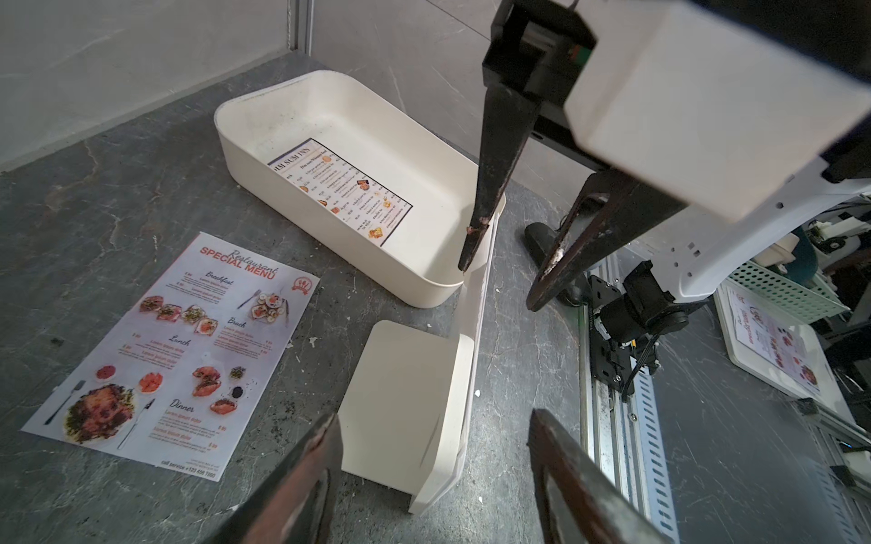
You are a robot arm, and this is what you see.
the SPECIAL MENU sheet @ (159, 399) width (centimeters): 14.3
the SPECIAL MENU sheet @ (159, 399) range from camera (centimeters): 26.0
